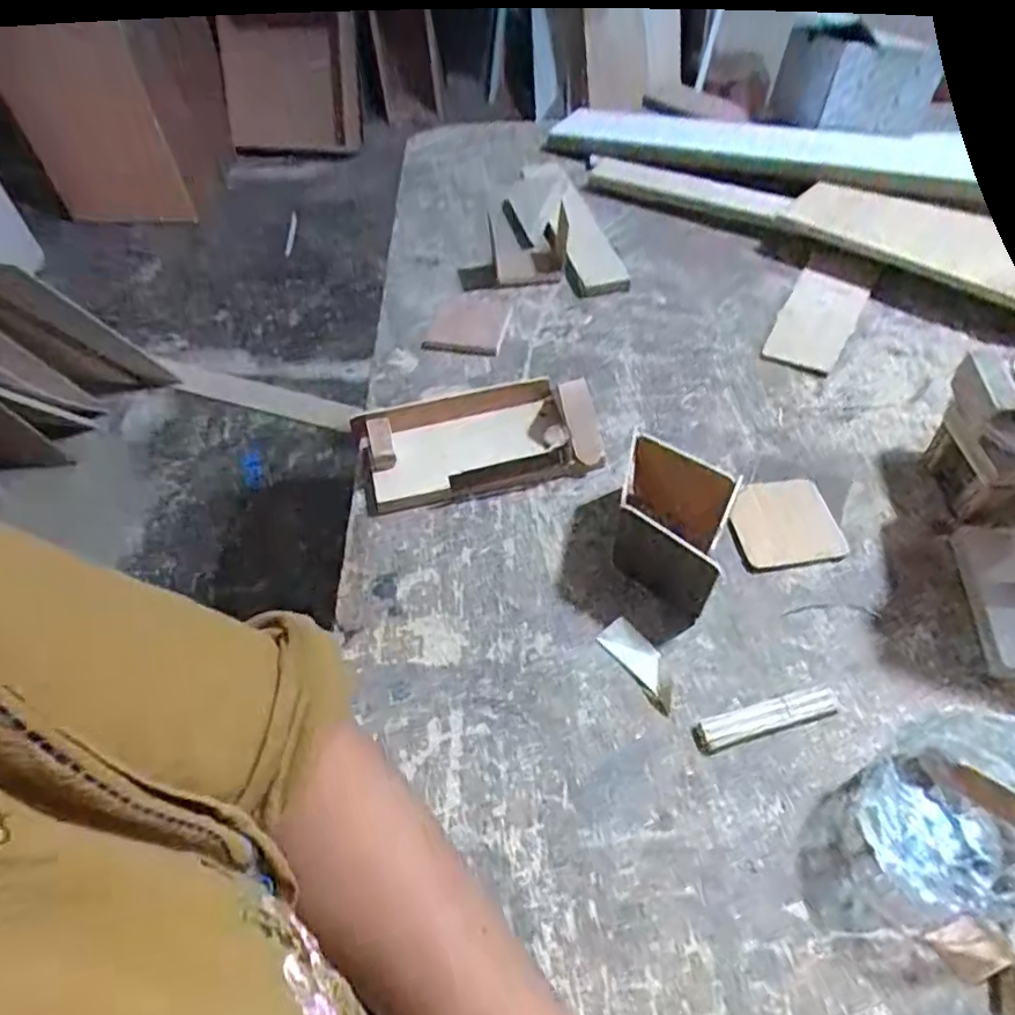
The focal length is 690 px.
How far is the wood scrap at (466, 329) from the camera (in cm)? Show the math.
Endpoints: (428, 328), (507, 328)
Actual size ≈ 7.0 cm
Apparent size = 507 − 428 = 79 px
Depth = focal length × actual size ÷ apparent size = 690 × 7.0 ÷ 79 = 61.1 cm
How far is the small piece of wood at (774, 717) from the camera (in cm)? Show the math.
Endpoints: (694, 740), (836, 695)
Actual size ≈ 8.5 cm
Apparent size = √((836 − 694)² + (740 − 695)²) = 149 px
Depth = focal length × actual size ÷ apparent size = 690 × 8.5 ÷ 149 = 39.4 cm
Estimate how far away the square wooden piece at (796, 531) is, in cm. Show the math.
Endpoints: (731, 533), (843, 533)
Actual size ≈ 7.6 cm
Apparent size = 843 − 731 = 112 px
Depth = focal length × actual size ÷ apparent size = 690 × 7.6 ÷ 112 = 46.8 cm
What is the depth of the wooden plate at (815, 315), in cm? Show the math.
Endpoints: (834, 277), (795, 367)
Actual size ≈ 8.7 cm
Apparent size = √((834 − 795)² + (367 − 277)²) = 98 px
Depth = focal length × actual size ÷ apparent size = 690 × 8.7 ÷ 98 = 61.3 cm
